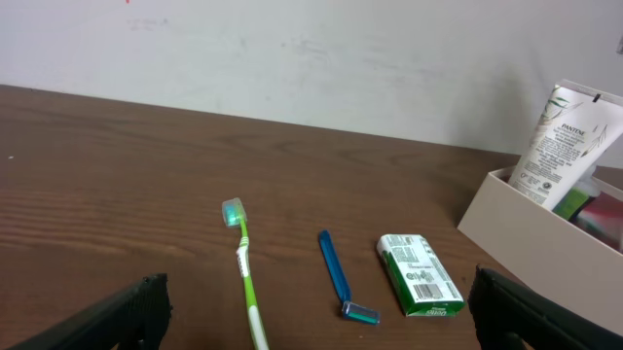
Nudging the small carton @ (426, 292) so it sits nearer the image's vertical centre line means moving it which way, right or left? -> Left
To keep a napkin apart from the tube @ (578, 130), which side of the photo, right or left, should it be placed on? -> Left
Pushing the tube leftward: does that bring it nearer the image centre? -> Yes
